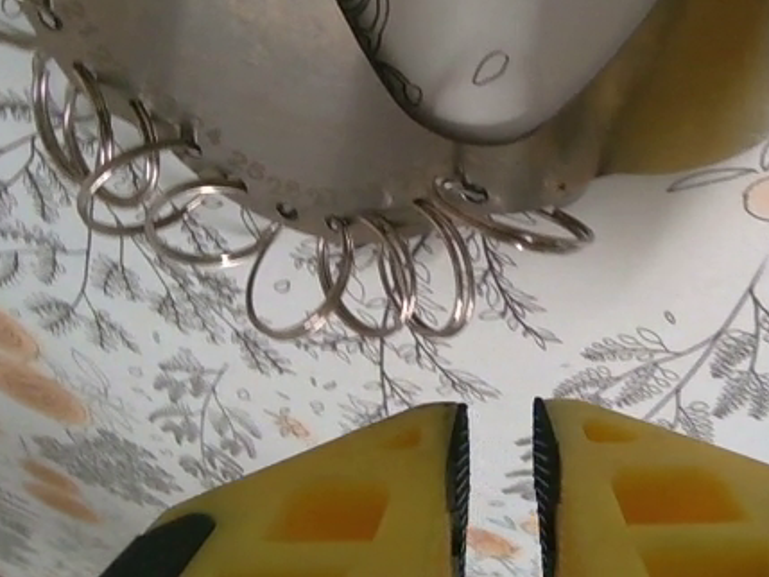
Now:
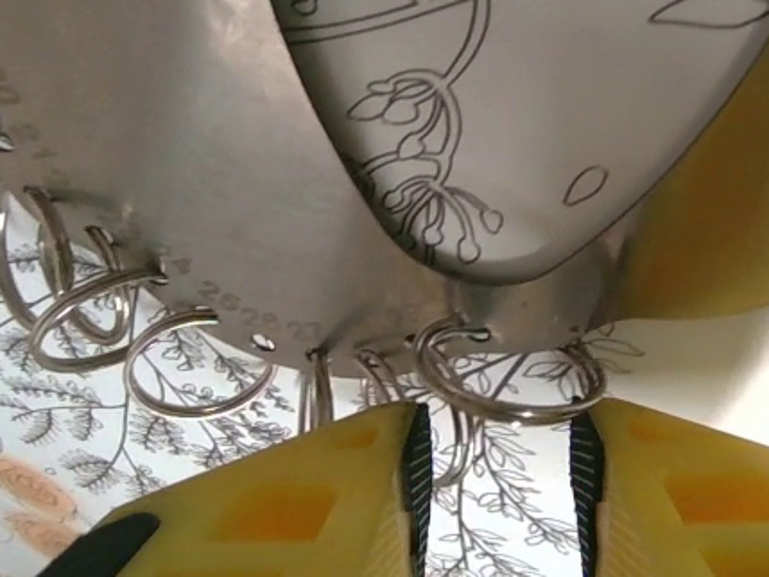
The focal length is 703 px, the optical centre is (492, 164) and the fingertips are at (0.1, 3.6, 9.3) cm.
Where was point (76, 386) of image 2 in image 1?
[41, 230]
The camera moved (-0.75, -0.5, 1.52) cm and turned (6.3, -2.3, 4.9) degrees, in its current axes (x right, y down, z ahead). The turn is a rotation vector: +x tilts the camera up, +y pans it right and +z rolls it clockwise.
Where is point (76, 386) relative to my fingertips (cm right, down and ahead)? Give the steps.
Match in image 1: (41, 230)
Lens distortion: small
Corrected for the turn = (41, 230) rotated by (-6.3, 2.3, -4.9) degrees = (82, 344)
Shift in y = 344 - 386 = -42 px
Pixels from centre = 344 - 164 = 180 px
Depth = (focal length · move down - pixels from centre · move ahead) / shift = (703 · (-0.5) - 180 · 1.52) / (-42) = (-351.5 - 273.6) / (-42) = -625.1 / (-42) = 14.9 cm
Right of the camera ≈ -9.0 cm
Down from the camera ≈ 4.8 cm
Offset = (right, down, depth) - fingertips = (-9.0, 4.8, 14.9) - (0.1, 3.6, 9.3) = (-9.1, 1.2, 5.6) cm
If I closed now, would that point be between the fingertips? no
